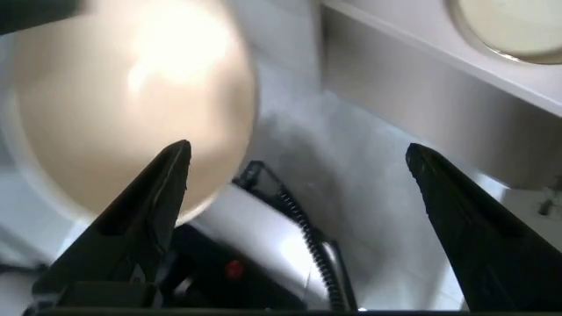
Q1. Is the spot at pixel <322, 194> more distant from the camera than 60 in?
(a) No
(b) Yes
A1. (a) No

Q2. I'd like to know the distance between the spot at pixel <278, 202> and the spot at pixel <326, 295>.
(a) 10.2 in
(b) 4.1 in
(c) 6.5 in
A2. (c) 6.5 in

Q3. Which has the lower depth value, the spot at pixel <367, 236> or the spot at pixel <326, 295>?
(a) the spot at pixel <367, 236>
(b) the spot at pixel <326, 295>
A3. (b) the spot at pixel <326, 295>

